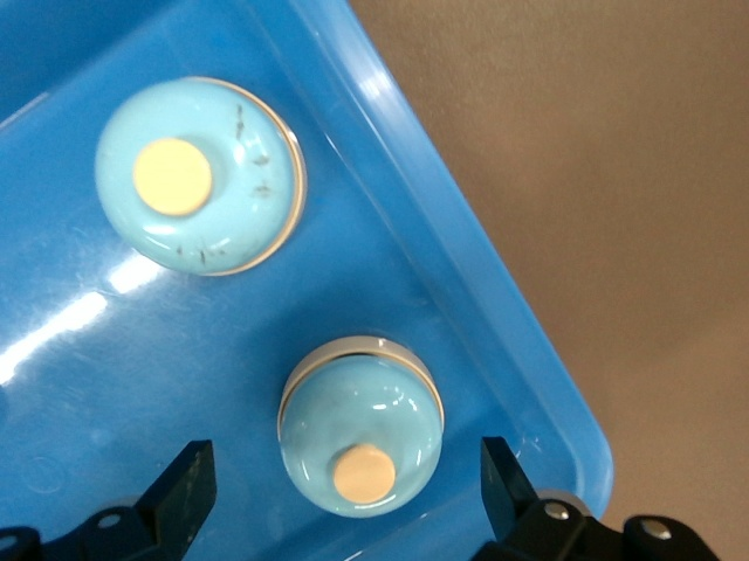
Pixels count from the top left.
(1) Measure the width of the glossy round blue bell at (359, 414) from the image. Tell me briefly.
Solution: Close to 6 cm.
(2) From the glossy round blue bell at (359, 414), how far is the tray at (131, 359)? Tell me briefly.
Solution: Straight line: 10 cm.
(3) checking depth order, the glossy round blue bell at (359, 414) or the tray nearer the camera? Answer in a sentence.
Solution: The glossy round blue bell is the nearer one.
